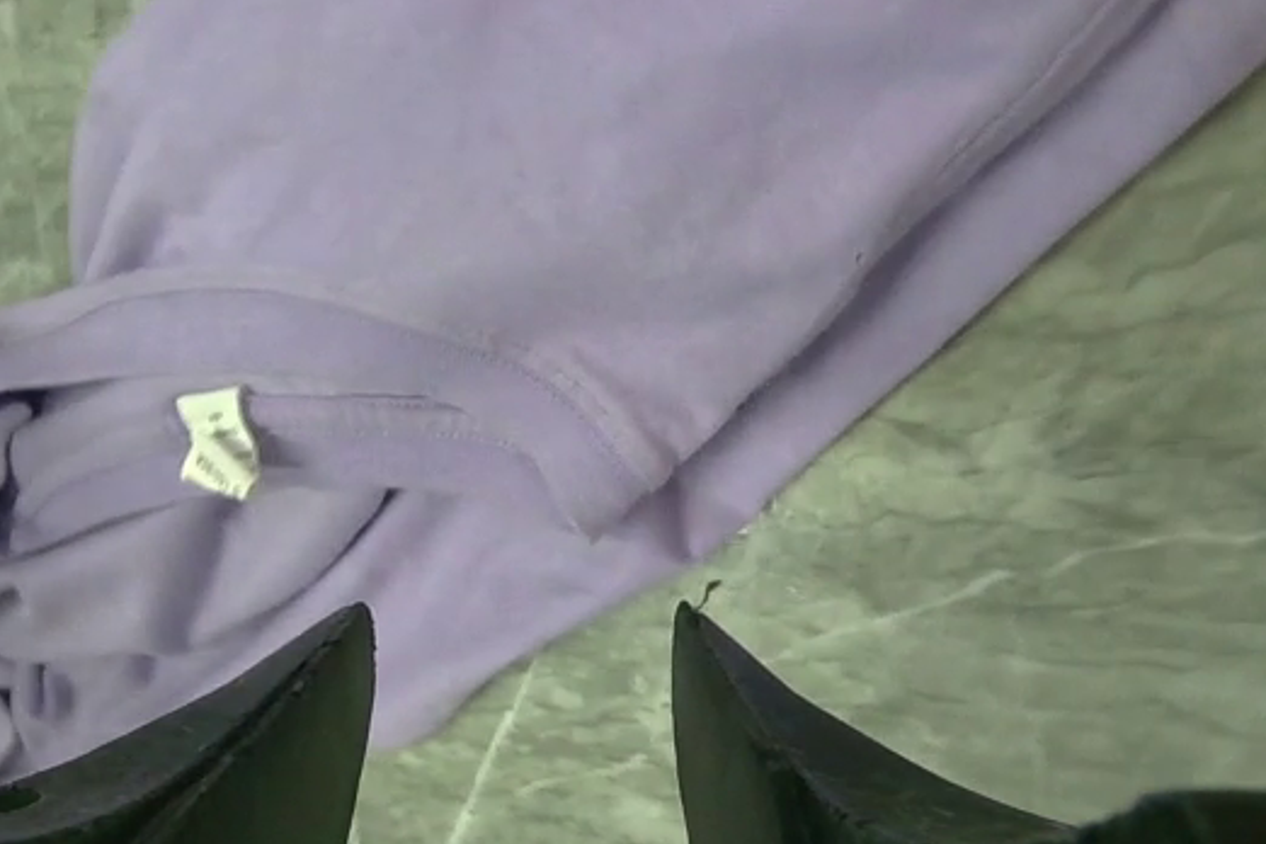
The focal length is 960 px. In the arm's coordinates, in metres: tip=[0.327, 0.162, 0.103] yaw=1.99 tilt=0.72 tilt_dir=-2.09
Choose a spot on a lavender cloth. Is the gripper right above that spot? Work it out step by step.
Lavender cloth: pixel (551, 234)
Where the gripper would land: (714, 484)
Offset right in the picture ≈ -0.024 m
Offset up in the picture ≈ 0.058 m
Picture right, in the arm's axes = (cos(yaw), sin(yaw)) = (cos(1.99), sin(1.99)) = (-0.407, 0.913)
Picture up, in the arm's axes = (-sin(yaw), cos(yaw)) = (-0.913, -0.407)
Move = offset right × picture right + offset up × picture up = -0.024 × (-0.407, 0.913) + 0.058 × (-0.913, -0.407) = (-0.043, -0.046) m
Goal = tip + move = (0.327, 0.162) + (-0.043, -0.046) = (0.284, 0.116) m
Distance to move = √((-0.043)² + (-0.046)²) = 0.063 m
Lined up (within 0.02 m)? 0.063 ≥ 0.02, so no
